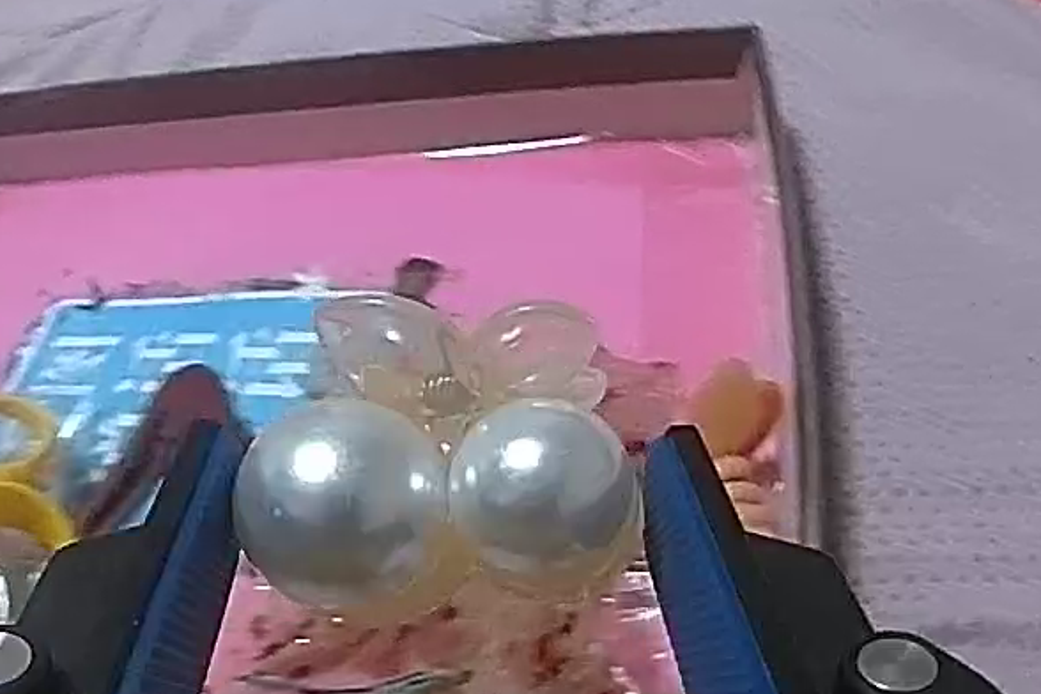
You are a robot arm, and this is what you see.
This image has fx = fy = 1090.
The pearl clip at column 436, row 501 measures 4 cm across.
The camera is separated from the tray at column 781, row 227 by 26 cm.
In camera coordinates, the pearl clip at column 436, row 501 has a depth of 11 cm.
